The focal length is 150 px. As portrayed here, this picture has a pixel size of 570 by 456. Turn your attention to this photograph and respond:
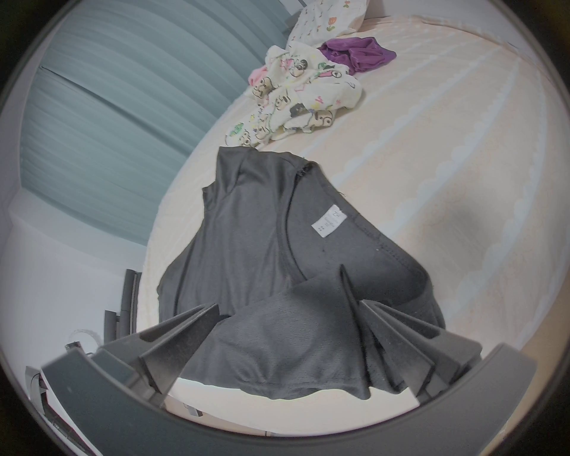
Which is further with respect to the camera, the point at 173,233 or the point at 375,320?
the point at 173,233

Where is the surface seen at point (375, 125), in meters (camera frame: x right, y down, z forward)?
(0.111, -0.125, 0.150)

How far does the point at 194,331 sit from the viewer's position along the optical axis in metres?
0.062

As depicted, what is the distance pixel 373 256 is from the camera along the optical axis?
11.1 centimetres

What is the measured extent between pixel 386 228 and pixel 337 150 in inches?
4.50

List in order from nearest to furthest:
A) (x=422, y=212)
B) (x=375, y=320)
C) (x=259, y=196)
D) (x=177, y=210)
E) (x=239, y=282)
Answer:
1. (x=375, y=320)
2. (x=422, y=212)
3. (x=239, y=282)
4. (x=259, y=196)
5. (x=177, y=210)

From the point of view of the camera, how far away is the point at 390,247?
105 mm

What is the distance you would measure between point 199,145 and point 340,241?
1166mm

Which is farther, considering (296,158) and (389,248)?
(296,158)

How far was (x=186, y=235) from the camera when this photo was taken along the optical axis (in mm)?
393

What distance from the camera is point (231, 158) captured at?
0.296 m

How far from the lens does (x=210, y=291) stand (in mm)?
223

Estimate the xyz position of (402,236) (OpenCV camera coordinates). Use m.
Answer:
(0.093, 0.007, 0.104)

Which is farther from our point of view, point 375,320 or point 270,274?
point 270,274

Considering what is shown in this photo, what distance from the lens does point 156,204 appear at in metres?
1.555

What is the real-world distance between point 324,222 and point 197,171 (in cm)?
65.6

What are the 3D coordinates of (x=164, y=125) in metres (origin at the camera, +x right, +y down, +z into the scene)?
(-1.076, -0.923, 0.994)

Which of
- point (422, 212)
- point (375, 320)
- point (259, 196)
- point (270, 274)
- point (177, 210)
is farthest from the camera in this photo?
point (177, 210)

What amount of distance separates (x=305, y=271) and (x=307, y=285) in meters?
0.020

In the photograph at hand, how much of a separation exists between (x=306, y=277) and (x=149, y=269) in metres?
0.935

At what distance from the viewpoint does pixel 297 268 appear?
0.490 ft

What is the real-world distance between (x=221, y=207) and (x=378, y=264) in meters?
0.270

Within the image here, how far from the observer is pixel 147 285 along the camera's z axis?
0.608m
